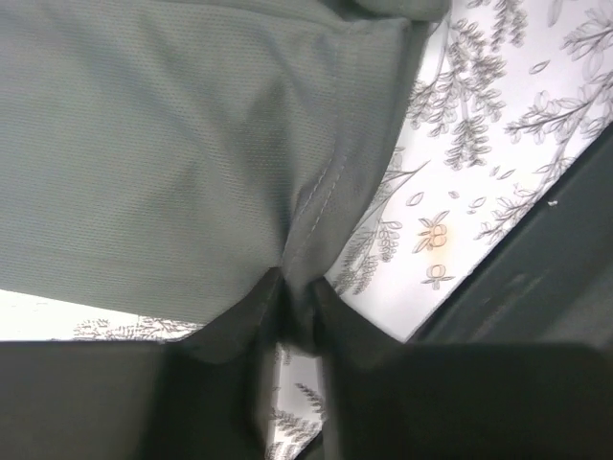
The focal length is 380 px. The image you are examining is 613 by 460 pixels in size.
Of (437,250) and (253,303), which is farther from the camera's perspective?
(437,250)

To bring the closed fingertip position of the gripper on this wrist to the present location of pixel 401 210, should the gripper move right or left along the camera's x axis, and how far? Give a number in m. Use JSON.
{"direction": "right", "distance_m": 0.041}

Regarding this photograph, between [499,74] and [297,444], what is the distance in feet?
0.572

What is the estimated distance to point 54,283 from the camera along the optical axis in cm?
15.6

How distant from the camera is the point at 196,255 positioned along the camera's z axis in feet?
0.492

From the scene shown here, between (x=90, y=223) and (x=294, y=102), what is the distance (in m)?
0.093

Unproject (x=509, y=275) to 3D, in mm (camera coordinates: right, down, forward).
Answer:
(83, 17, 148)

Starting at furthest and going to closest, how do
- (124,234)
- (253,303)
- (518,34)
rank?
(124,234) > (518,34) > (253,303)

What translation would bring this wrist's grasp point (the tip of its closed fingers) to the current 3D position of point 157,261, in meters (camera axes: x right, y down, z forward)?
(-0.055, -0.007, 0.001)

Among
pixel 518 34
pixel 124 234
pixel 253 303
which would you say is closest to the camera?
pixel 253 303

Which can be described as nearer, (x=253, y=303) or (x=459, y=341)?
(x=253, y=303)

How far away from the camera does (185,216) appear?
0.145 metres

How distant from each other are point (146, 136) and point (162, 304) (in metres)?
0.068

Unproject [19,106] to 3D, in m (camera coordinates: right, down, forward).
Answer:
(-0.105, -0.047, 0.139)

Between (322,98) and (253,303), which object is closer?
(253,303)

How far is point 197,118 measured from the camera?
0.437ft

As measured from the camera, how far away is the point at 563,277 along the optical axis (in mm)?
147

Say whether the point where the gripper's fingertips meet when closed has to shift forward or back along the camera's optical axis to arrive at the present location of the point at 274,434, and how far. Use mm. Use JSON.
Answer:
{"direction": "forward", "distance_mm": 21}

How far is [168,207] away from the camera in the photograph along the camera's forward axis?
14.5 centimetres

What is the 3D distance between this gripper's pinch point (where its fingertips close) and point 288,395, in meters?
0.057

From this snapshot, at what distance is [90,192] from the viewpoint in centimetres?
14.5

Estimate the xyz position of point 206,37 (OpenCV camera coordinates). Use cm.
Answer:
(-3.1, -6.6, 12.6)

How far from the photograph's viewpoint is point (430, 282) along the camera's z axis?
5.91 inches

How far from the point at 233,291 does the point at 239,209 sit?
0.116 ft

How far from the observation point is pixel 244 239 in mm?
146

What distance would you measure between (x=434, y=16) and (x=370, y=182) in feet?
0.189

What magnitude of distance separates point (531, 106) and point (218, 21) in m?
0.113
